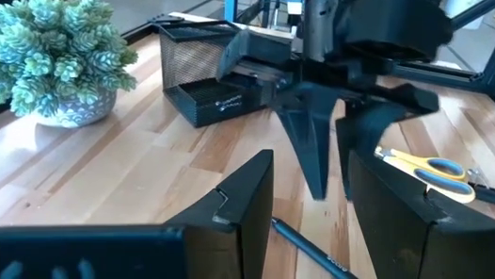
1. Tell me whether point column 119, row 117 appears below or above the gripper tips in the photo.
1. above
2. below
1
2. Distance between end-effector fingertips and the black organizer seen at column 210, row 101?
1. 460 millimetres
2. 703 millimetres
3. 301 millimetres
3
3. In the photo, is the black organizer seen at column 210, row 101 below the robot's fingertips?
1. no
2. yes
1
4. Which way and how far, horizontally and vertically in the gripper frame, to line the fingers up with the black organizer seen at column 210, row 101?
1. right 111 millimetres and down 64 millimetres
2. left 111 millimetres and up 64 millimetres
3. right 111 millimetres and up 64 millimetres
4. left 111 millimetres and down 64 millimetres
4
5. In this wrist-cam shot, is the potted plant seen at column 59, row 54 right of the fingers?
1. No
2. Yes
1
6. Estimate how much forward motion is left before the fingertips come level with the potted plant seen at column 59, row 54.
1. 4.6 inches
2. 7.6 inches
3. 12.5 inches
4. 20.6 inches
2
